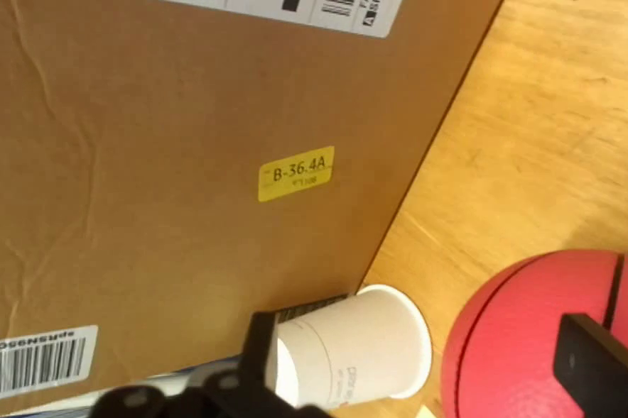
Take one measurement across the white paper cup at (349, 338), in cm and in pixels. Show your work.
Actual size ≈ 7.2 cm
Opposite edges: (344, 299), (359, 404)
Size in the image = √((359 - 344)² + (404 - 299)²) = 106 px
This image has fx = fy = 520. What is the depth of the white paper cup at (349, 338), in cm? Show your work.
Distance = focal length · actual size / size in the image = 520 · 7.2 / 106 = 35.3 cm
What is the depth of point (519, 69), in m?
0.294
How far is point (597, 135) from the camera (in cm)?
26.5
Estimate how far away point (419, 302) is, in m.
0.374
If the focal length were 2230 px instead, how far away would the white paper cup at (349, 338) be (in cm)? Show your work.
Distance = focal length · actual size / size in the image = 2230 · 7.2 / 106 = 151.5 cm
